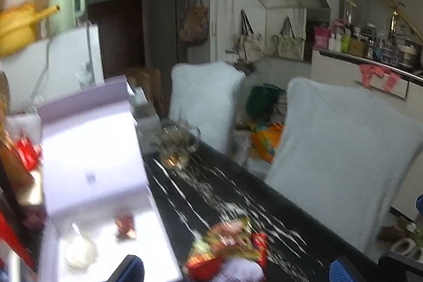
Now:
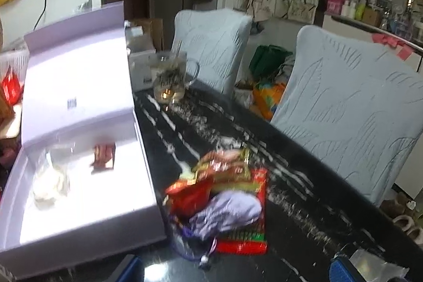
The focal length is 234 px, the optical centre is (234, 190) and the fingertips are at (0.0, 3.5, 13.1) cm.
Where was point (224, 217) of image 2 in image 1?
out of view
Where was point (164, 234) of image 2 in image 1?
out of view
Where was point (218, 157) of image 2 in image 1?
[225, 230]
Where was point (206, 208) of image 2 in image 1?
[218, 274]
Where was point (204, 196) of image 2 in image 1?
[216, 266]
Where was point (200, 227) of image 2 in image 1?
out of view
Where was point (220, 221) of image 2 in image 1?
out of view
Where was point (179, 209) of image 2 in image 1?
[197, 277]
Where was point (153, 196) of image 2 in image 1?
[175, 265]
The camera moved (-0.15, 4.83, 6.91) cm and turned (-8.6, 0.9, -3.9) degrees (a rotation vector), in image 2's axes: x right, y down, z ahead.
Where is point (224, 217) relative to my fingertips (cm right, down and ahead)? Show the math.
In image 1: out of view, so can't triangulate
Estimated depth ≈ 23.4 cm
Right of the camera = (x − centre x) × depth / focal length = (224 − 234) × 23.4 / 234 = -1.0 cm
Down from the camera = (y − centre y) × depth / focal length = (217 − 190) × 23.4 / 234 = 2.7 cm
Offset = (right, down, depth) − fingertips = (-1.0, 2.7, 23.4) − (0.0, 3.5, 13.1) = (-1.0, -0.8, 10.3) cm
Between the fingers? no
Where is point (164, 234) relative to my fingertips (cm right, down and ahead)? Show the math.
In image 1: out of view, so can't triangulate
Estimated depth ≈ 24.6 cm
Right of the camera ≈ -7.7 cm
Down from the camera ≈ 4.9 cm
Offset = (right, down, depth) − fingertips = (-7.7, 4.9, 24.6) − (0.0, 3.5, 13.1) = (-7.7, 1.4, 11.5) cm
Between the fingers? no
